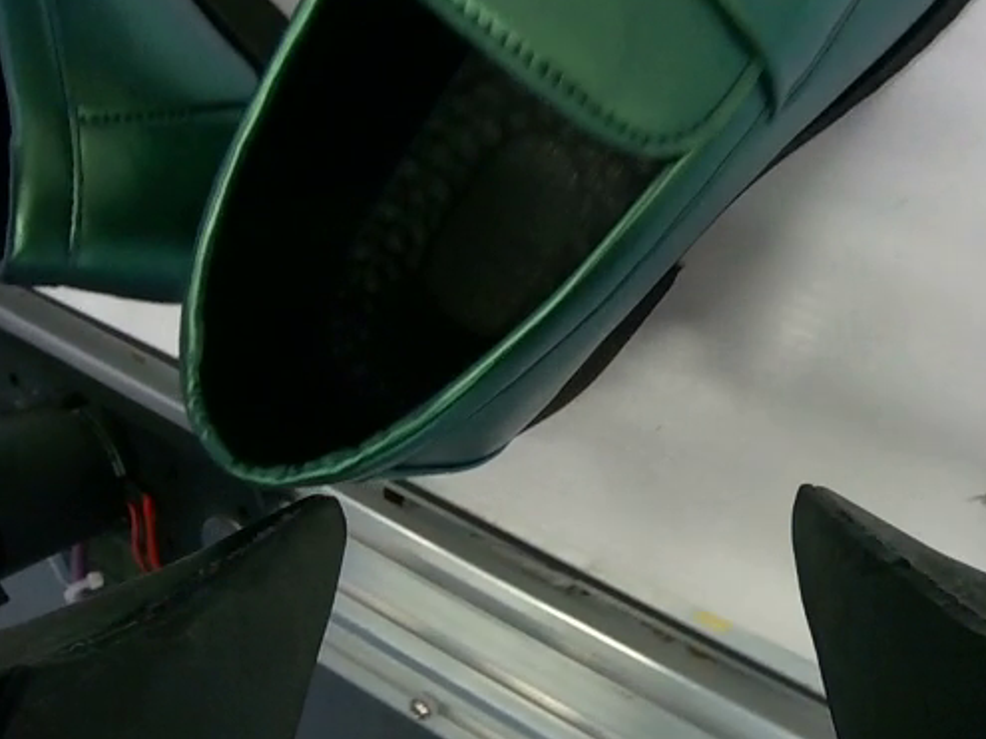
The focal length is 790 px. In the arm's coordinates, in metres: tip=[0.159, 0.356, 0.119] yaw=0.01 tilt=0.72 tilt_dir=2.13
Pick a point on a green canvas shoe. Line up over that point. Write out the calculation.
Green canvas shoe: at (502, 120)
Spot straight below the gripper: (710, 394)
Error right in the picture ~ -0.043 m
Error up in the picture ~ 0.075 m
Picture right, in the arm's axes = (cos(yaw), sin(yaw)) = (cos(0.01), sin(0.01)) = (1.000, 0.010)
Picture up, in the arm's axes = (-sin(yaw), cos(yaw)) = (-0.010, 1.000)
Move = error right * picture right + error up * picture up = -0.043 * (1.000, 0.010) + 0.075 * (-0.010, 1.000) = (-0.044, 0.075) m
New position = tip + move = (0.159, 0.356) + (-0.044, 0.075) = (0.115, 0.431) m
Length of the move = sqrt((-0.044)**2 + 0.075**2) = 0.087 m
Lined up already (within 0.02 m)? 0.087 >= 0.02, so no
